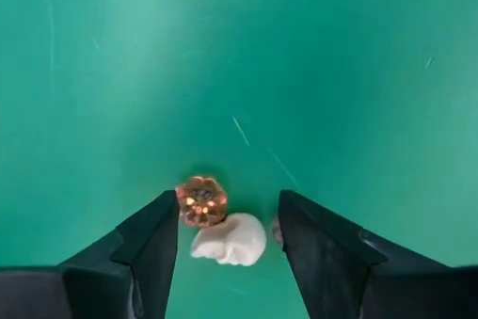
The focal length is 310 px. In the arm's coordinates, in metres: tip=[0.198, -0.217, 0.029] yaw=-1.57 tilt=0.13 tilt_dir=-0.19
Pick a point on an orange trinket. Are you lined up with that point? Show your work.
Orange trinket: pixel (199, 199)
Going straight down, the gripper lands at: (222, 182)
Error right in the image ≈ -0.010 m
Error up in the image ≈ -0.005 m
Image right, in the arm's axes = (cos(yaw), sin(yaw)) = (cos(-1.57), sin(-1.57)) = (0.001, -1.000)
Image up, in the arm's axes = (-sin(yaw), cos(yaw)) = (1.000, 0.001)
Move = error right × image right + error up × image up = -0.010 × (0.001, -1.000) + (-0.005) × (1.000, 0.001) = (-0.005, 0.010) m
Goal = tip + move = (0.198, -0.217) + (-0.005, 0.010) = (0.193, -0.207) m
Length of the move = √((-0.005)² + 0.010²) = 0.011 m
Lined up (within 0.02 m)? 0.011 < 0.02, so yes
